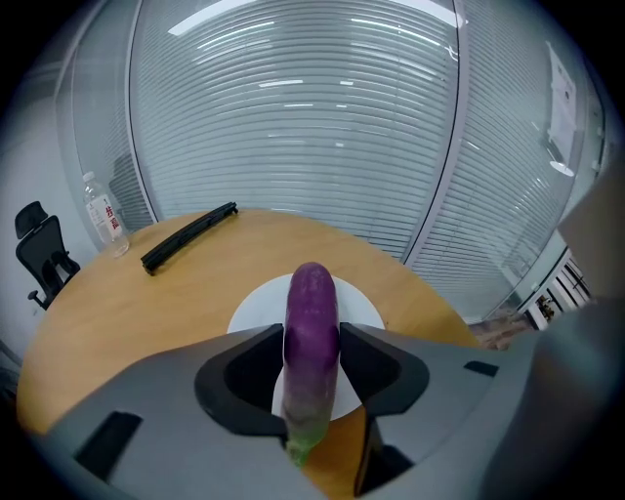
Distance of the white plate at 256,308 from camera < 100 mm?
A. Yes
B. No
B.
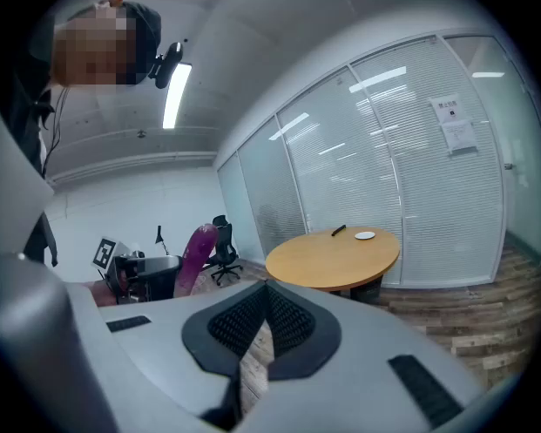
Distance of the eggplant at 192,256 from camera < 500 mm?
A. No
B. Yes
B.
